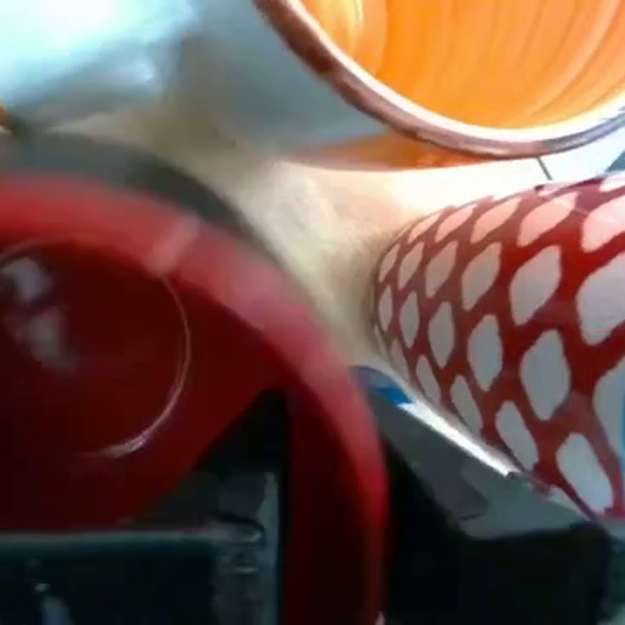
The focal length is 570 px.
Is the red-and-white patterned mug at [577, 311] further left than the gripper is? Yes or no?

no

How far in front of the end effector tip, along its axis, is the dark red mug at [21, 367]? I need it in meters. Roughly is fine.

0.04 meters in the pointing direction.

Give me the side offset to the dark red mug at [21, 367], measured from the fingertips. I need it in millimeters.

It comes to 77 millimeters left.

